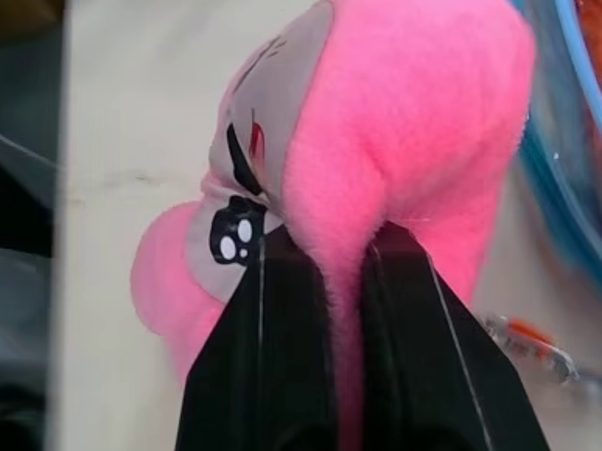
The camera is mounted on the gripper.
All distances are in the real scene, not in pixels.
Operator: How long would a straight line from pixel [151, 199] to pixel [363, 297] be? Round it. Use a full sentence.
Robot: The 3D distance between pixel [151, 199] and pixel [363, 297] comes to 16 centimeters.
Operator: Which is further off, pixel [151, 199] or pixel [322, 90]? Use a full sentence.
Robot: Of the pair pixel [151, 199] and pixel [322, 90], the one farther out is pixel [151, 199].
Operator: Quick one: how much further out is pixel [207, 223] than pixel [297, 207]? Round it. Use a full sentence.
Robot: The additional distance from the camera to pixel [207, 223], beyond pixel [297, 207], is 5 centimeters.
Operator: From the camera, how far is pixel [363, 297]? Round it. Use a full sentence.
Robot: The depth of pixel [363, 297] is 7 centimeters.
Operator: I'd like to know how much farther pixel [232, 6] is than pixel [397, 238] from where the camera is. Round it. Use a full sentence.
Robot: The camera's distance to pixel [232, 6] is greater than its distance to pixel [397, 238] by 18 centimeters.
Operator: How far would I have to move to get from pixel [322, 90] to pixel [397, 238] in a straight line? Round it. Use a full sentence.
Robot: The 3D distance between pixel [322, 90] and pixel [397, 238] comes to 2 centimeters.
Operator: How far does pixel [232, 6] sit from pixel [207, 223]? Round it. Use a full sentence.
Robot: The Euclidean distance from pixel [207, 223] to pixel [232, 6] measures 17 centimeters.
